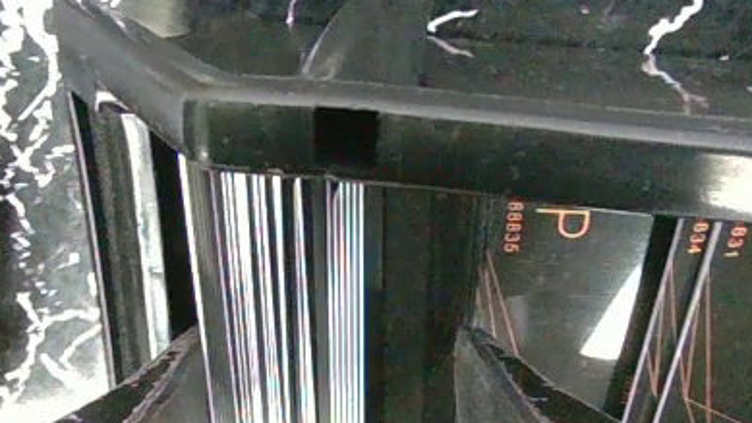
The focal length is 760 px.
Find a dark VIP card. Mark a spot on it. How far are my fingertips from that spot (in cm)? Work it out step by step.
Where the fingertips would meet: at (340, 348), depth ~ 14.9 cm
Dark VIP card: at (563, 269), depth ~ 15.1 cm
Ahead = object depth - fingertip depth = 15.1 - 14.9 = 0.2 cm
Right of the fingertips ~ 4.4 cm
Down from the fingertips ~ -1.5 cm
Straight-line distance = sqrt(ahead**2 + right**2 + down**2) = sqrt(0.2**2 + 4.4**2 + (-1.5)**2) = 4.7 cm
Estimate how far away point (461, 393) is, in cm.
14.4
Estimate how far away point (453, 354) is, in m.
0.152
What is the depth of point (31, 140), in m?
0.173
